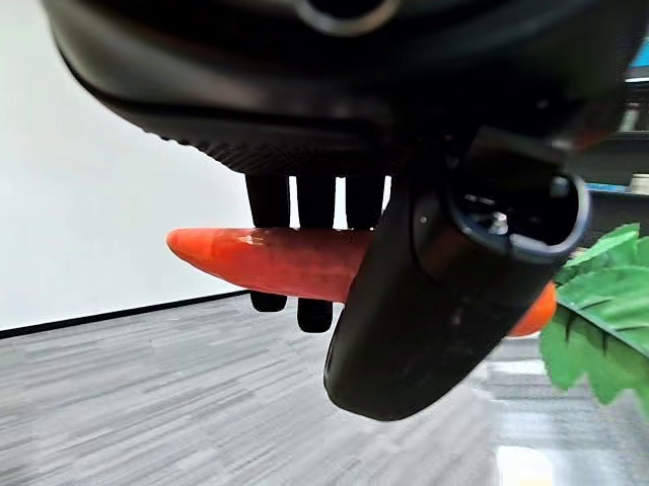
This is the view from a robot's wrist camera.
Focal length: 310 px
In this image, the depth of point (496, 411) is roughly 1225 mm.
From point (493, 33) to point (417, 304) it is 46 mm.
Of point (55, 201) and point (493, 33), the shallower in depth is point (493, 33).
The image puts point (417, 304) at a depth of 64 mm.
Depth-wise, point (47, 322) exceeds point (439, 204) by 1350 mm.
